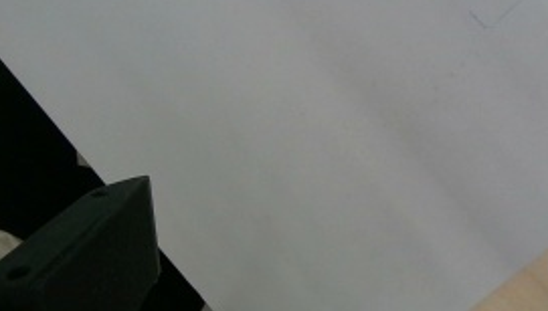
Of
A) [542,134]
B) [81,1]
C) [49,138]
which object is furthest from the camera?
[49,138]

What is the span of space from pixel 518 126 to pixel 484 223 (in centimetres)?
7.7

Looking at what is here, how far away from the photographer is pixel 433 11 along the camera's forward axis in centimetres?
32.5

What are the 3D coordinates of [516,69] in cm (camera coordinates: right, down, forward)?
(17.9, -6.4, 31.1)

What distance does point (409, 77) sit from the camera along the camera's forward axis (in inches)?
12.99

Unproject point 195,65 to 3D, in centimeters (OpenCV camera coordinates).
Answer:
(-6.4, -7.4, 37.1)

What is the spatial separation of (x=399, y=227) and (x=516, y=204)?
88mm

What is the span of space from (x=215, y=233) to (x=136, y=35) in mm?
179

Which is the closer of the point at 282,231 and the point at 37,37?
the point at 282,231

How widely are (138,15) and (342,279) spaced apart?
277 millimetres

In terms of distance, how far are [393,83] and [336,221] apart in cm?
11.6

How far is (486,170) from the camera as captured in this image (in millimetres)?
317

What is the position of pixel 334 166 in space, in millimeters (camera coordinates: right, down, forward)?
(48, 9, 345)

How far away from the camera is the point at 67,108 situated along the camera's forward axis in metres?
0.401

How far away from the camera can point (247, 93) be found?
361mm

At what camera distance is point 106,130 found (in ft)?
1.287

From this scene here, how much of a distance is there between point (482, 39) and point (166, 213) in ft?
0.943

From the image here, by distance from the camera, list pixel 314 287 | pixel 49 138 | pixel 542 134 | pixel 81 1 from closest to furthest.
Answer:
pixel 542 134 < pixel 314 287 < pixel 81 1 < pixel 49 138

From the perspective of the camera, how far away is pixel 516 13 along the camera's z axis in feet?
1.019

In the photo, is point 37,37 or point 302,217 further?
point 37,37

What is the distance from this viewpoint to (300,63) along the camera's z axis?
0.350 m

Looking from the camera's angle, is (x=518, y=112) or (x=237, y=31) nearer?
(x=518, y=112)

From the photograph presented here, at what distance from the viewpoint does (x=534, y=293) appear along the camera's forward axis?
31.8cm
